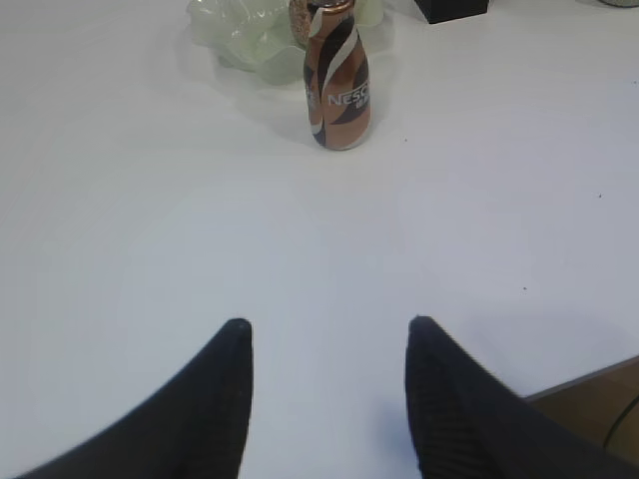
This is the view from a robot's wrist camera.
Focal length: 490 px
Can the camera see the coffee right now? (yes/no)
Yes

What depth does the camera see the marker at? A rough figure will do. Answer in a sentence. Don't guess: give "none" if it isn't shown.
none

